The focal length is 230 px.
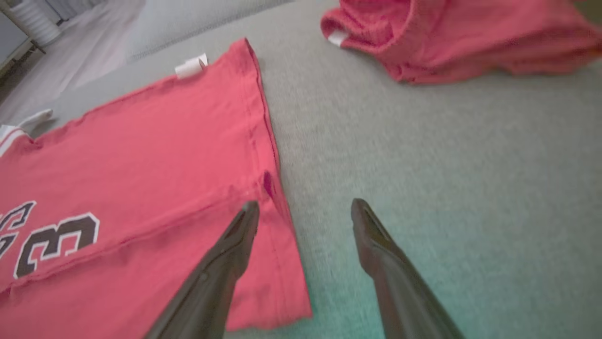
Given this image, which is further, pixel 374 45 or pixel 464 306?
pixel 374 45

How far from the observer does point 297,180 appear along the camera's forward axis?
6.05 inches

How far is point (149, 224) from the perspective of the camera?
0.511ft

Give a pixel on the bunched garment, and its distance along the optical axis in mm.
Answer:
(446, 38), 157 mm

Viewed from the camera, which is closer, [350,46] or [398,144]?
[398,144]

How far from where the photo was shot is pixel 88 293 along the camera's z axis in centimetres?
14.6

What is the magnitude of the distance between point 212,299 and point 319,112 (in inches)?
5.91

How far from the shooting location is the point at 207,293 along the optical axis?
0.210 ft

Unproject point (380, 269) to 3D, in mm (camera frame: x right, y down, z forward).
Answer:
(26, 27, 75)

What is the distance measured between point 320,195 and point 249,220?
0.063m

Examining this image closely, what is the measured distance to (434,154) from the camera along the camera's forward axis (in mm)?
145

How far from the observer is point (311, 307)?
0.373 ft

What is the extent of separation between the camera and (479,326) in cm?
10.3

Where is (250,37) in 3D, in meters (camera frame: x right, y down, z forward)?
(-0.059, -0.175, 0.266)

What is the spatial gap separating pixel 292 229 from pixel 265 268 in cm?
2.7

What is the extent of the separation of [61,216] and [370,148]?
24.6cm

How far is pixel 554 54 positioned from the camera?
0.145 meters
